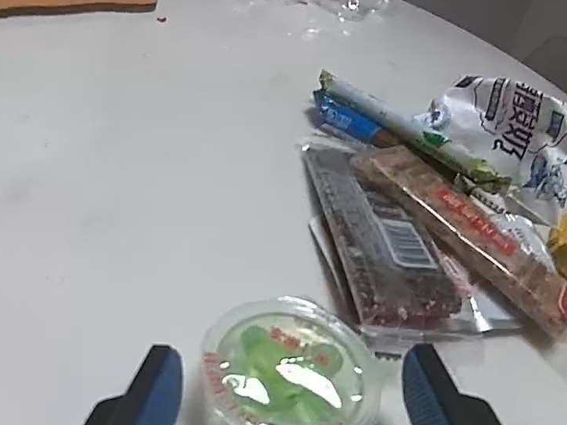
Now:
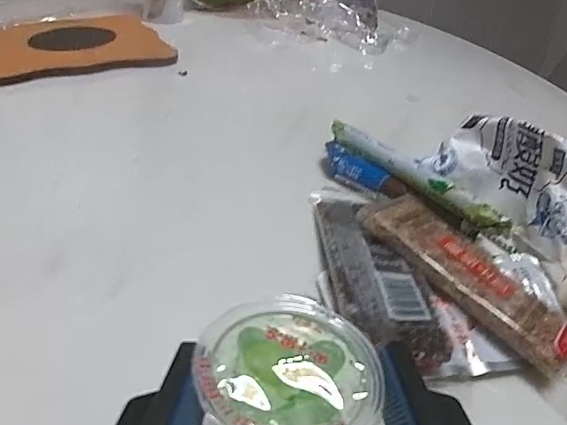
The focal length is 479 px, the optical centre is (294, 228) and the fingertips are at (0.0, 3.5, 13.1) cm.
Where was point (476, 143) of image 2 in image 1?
[470, 102]
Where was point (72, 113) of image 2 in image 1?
[43, 52]
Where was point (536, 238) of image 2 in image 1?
[530, 200]
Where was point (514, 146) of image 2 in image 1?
[510, 107]
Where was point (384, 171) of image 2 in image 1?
[375, 123]
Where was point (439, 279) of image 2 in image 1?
[440, 229]
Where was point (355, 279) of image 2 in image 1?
[355, 223]
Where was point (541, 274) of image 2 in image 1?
[536, 237]
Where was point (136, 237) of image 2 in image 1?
[110, 173]
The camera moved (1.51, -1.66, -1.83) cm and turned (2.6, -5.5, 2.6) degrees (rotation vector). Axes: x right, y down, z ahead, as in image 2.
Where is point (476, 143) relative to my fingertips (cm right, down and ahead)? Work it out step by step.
Same point in image 1: (470, 102)
Lens distortion: large, but it has little effect on this depth
With the camera's turn undone = (470, 102) rotated by (-2.6, 5.5, -2.6) degrees = (516, 111)
Parallax in x = 516 − 476 = 40 px
Pixels from centre = 516 − 294 = 222 px
Depth = (focal length × move right − pixels from centre × move ahead) ÷ parallax = (479 × 1.51 − 222 × (-1.83)) ÷ 40 = (723.29 − (-406.26)) ÷ 40 = 1129.55 ÷ 40 = 28.2 cm
Right of the camera ≈ 11.5 cm
Down from the camera ≈ -5.4 cm
From the fingertips = (right, down, depth) − fingertips = (11.5, -5.4, 28.2) − (0.0, 3.5, 13.1) = (11.5, -8.9, 15.1) cm
Would the fingertips close on that exact spot? no
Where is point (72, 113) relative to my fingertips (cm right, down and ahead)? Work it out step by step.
Same point in image 1: (43, 52)
Lens distortion: too large to triangulate
Depth by eye ≈ 30.8 cm
Right of the camera ≈ -15.8 cm
Down from the camera ≈ -8.2 cm
From the fingertips = (right, down, depth) − fingertips = (-15.8, -8.2, 30.8) − (0.0, 3.5, 13.1) = (-15.8, -11.7, 17.7) cm
Would the fingertips close on that exact spot? no
